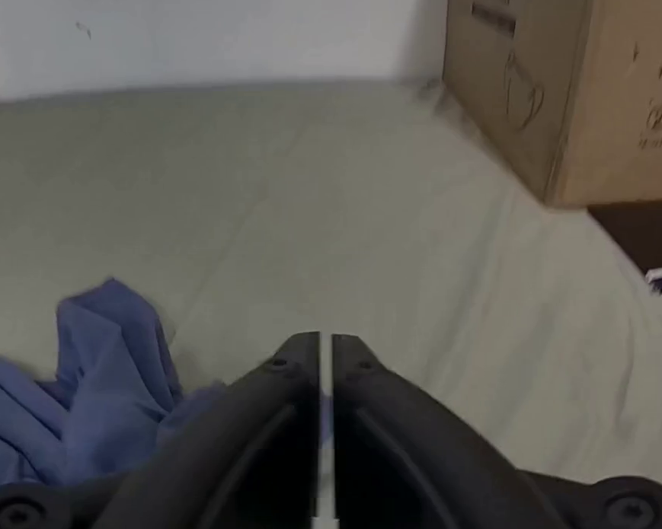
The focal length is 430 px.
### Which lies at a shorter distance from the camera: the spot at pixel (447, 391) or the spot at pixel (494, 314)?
spot at pixel (447, 391)

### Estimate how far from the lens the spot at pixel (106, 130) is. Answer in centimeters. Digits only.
74.5

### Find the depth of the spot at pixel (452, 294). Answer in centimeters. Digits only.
42.6

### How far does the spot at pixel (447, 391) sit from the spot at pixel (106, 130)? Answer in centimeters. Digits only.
75.6

